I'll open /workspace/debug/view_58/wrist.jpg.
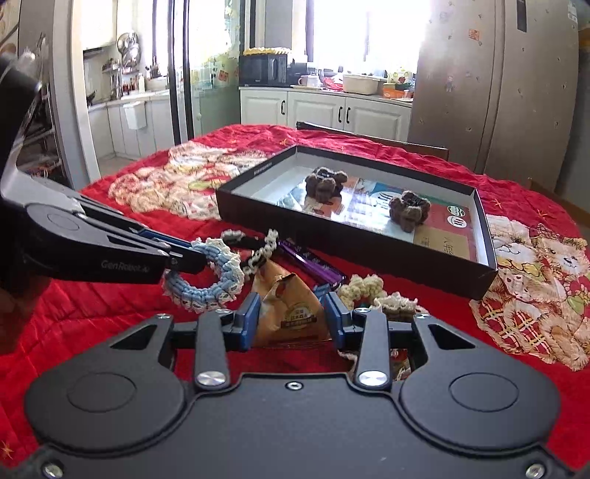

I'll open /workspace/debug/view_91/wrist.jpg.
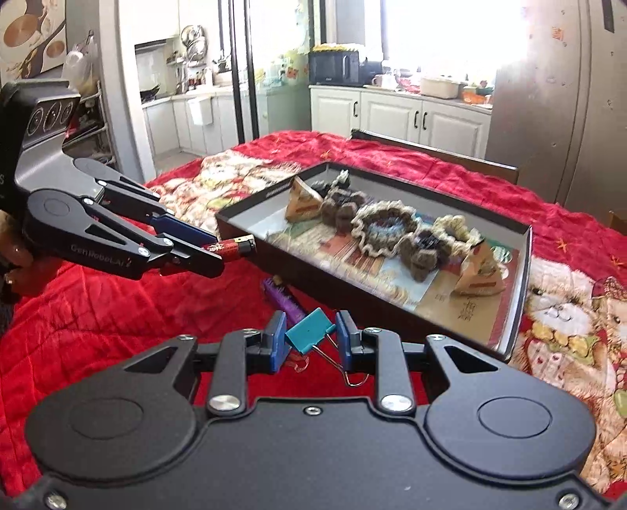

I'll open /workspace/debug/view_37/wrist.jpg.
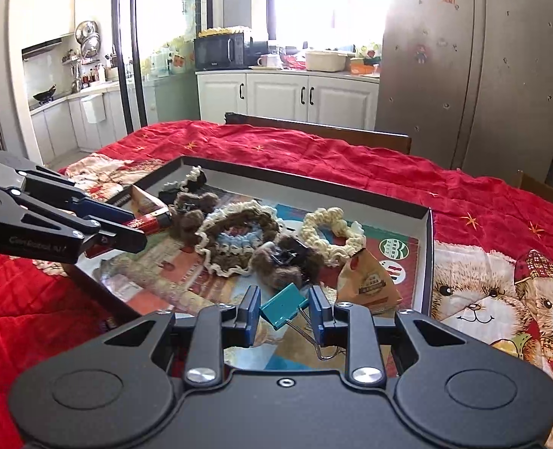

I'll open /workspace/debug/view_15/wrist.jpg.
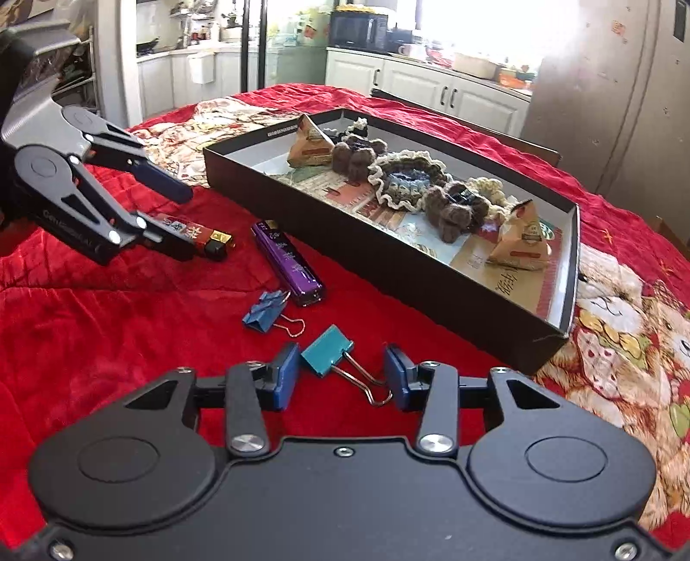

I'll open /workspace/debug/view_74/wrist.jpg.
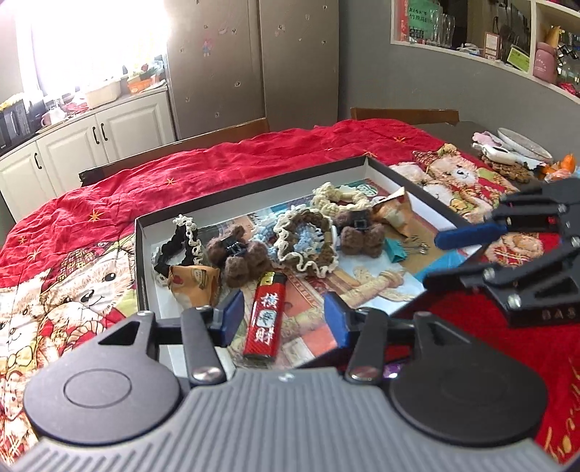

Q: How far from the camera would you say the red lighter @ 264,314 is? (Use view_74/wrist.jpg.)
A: 20.0 centimeters
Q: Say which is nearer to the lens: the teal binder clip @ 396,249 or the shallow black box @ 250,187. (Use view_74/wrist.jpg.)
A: the teal binder clip
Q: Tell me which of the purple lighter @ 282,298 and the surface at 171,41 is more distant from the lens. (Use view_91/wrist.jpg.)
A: the surface at 171,41
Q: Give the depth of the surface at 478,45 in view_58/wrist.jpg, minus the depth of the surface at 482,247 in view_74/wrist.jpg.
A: 63.5 centimeters
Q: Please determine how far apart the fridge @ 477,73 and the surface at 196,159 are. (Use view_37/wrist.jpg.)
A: 117.9 centimeters
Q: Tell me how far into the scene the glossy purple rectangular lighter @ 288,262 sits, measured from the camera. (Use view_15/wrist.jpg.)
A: 20.9 centimeters
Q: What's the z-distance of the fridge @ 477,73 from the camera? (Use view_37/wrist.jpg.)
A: 82.5 centimeters
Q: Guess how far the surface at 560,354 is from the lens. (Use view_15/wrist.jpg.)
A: 17.6 centimeters
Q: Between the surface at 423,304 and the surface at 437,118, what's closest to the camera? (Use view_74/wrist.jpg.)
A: the surface at 423,304
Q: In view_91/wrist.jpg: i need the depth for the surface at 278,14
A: 168.2 centimeters
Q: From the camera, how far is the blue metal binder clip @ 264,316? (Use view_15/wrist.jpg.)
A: 17.6 centimeters
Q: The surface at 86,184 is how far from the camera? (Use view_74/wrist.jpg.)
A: 46.6 centimeters
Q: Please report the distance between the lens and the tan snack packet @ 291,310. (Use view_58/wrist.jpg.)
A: 12.8 centimeters
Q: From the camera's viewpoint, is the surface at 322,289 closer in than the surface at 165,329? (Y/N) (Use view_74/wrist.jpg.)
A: N
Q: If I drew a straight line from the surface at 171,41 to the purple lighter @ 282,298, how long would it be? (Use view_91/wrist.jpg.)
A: 433.7 centimeters
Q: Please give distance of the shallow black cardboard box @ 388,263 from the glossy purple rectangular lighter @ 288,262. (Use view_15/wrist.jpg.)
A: 6.5 centimeters
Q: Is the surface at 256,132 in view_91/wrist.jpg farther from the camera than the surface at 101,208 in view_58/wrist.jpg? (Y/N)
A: Y
